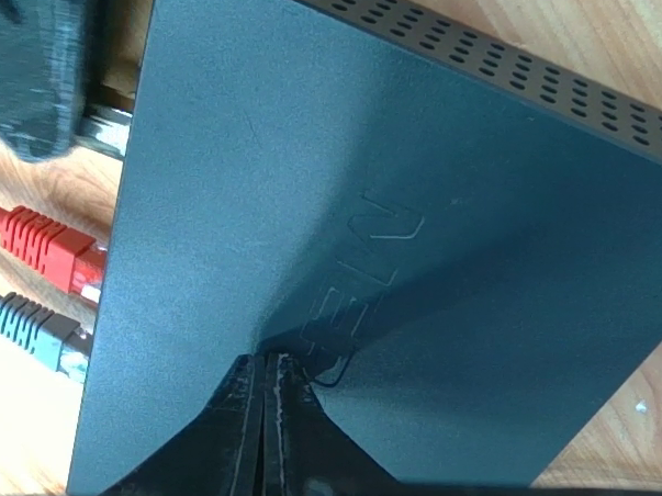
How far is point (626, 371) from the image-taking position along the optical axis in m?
0.125

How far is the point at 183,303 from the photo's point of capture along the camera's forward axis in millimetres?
146

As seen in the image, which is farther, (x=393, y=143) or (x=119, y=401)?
(x=119, y=401)

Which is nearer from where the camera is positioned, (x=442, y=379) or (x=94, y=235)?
(x=442, y=379)

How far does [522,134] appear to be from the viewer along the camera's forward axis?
0.110 meters

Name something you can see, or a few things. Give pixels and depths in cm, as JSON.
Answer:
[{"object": "red plug", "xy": [52, 245], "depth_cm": 16.5}, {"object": "grey plug", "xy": [36, 327], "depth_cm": 17.9}]

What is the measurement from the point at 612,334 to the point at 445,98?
4.9 cm

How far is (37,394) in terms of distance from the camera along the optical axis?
221 mm

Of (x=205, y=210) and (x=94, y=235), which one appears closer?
(x=205, y=210)

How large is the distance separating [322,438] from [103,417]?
0.320 feet

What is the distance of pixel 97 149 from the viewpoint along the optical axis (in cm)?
15.2

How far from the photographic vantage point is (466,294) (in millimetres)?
127

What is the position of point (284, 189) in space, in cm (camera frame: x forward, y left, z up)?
(12.6, 0.8, 1.0)

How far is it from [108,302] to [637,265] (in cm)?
10.4

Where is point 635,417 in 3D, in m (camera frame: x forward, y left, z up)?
(0.159, -0.066, -0.037)

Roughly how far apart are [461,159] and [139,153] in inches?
2.30

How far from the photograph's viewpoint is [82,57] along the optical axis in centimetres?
12.3

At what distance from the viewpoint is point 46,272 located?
169 millimetres
